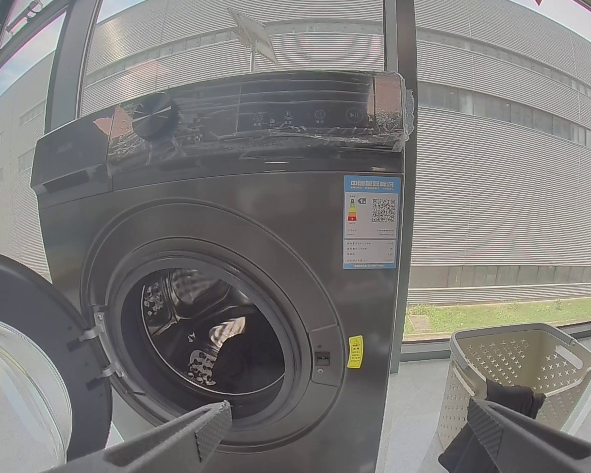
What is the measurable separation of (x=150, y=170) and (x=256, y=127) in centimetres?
14.6

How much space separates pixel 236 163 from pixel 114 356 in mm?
405

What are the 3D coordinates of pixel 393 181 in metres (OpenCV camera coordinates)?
(0.111, -0.066, 0.278)

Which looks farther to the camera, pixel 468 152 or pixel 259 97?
pixel 468 152

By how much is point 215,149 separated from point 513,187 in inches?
43.45

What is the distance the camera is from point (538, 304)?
2.831ft

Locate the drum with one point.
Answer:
(209, 344)

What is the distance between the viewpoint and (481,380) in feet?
1.177

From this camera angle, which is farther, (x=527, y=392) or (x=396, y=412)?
(x=396, y=412)

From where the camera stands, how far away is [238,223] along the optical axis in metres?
0.311

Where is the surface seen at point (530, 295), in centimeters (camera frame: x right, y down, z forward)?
(112.3, 25.0, 86.3)

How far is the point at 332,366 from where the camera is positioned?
0.330 meters

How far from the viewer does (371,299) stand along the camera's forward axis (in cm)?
30.3

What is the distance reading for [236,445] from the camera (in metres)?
0.384

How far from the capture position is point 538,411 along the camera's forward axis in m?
0.292

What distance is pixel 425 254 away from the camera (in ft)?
2.937

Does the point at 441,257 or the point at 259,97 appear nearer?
the point at 259,97

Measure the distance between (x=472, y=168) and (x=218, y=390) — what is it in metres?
1.085
